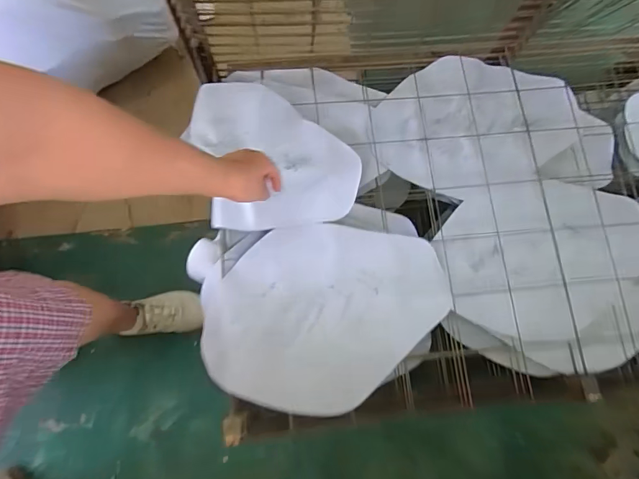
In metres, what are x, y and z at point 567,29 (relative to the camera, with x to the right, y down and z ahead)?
(0.467, -0.395, 0.765)

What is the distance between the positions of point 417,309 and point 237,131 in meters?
0.452

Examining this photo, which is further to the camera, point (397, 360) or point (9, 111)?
point (397, 360)

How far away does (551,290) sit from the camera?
706mm

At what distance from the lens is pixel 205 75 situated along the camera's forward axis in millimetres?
812

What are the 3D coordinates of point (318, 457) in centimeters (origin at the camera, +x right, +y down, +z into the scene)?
(-0.3, 48.5, 90.3)

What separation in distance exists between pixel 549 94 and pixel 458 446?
2.502ft

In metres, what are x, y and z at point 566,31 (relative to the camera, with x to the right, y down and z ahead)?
(0.471, -0.397, 0.775)

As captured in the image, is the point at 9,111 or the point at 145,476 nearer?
the point at 9,111

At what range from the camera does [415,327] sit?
26.95 inches

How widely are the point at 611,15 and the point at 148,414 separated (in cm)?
122.7

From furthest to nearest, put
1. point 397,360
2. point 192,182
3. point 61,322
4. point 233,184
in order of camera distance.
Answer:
1. point 397,360
2. point 61,322
3. point 233,184
4. point 192,182

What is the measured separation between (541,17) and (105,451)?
1241mm

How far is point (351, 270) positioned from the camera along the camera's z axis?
0.710 meters

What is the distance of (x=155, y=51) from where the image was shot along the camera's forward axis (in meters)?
1.006

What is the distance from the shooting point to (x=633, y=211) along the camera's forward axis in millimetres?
754

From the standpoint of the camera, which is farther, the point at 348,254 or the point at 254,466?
the point at 254,466

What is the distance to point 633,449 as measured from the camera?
91.0 cm

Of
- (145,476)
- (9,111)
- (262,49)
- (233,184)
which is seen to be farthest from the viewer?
(145,476)

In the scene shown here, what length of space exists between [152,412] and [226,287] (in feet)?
1.460

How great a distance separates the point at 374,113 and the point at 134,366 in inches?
30.95

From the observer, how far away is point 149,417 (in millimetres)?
921

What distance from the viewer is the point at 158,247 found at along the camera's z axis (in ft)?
3.358
